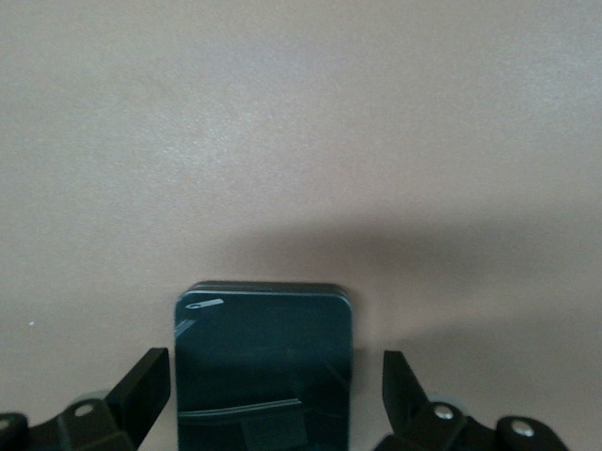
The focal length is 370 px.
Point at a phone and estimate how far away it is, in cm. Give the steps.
Location: (264, 349)
Edges: (175, 365), (351, 365)
Span in the image = 351 - 175 = 176 px
True span: about 7.2 cm
Distance from the camera = focal length * true span / span in the image = 370 * 7.2 / 176 = 15.1 cm
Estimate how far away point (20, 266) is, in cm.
16.4
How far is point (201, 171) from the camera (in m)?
0.158
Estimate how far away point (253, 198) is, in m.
0.158
